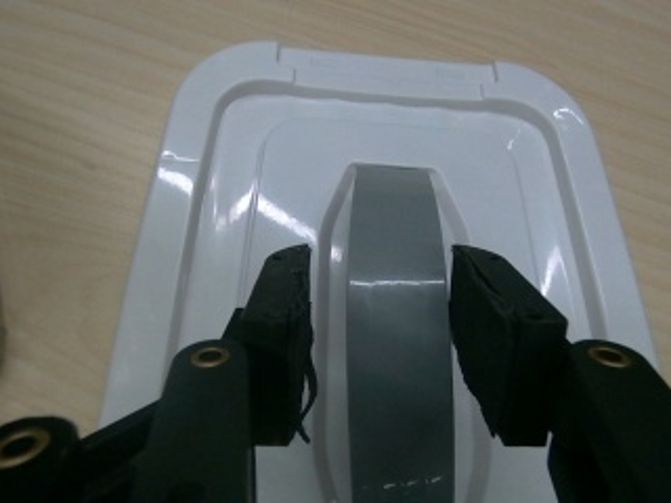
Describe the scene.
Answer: A black two-fingered gripper is positioned over a white plastic lid with rounded corners. Its fingers are on either side of a grey strip running down the middle of the lid. The lid is above a light wooden surface.
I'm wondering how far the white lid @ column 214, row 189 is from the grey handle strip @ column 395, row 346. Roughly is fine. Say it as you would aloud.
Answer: eleven centimetres
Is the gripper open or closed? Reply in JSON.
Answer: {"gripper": "open"}
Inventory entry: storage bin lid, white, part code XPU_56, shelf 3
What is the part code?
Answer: The part code is XPU_56.
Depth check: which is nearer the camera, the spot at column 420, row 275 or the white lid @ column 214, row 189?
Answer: the spot at column 420, row 275
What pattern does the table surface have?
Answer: Light wood grain
